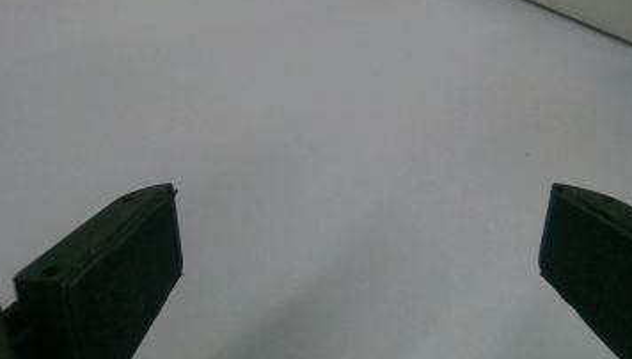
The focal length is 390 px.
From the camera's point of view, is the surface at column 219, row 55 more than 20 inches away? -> No.
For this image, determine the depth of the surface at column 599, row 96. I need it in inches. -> 10.4
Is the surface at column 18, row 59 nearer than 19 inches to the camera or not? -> Yes.
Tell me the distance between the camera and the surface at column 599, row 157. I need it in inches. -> 8.8
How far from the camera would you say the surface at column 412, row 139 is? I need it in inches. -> 8.7
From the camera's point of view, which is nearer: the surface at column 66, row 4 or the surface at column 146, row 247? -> surface at column 146, row 247
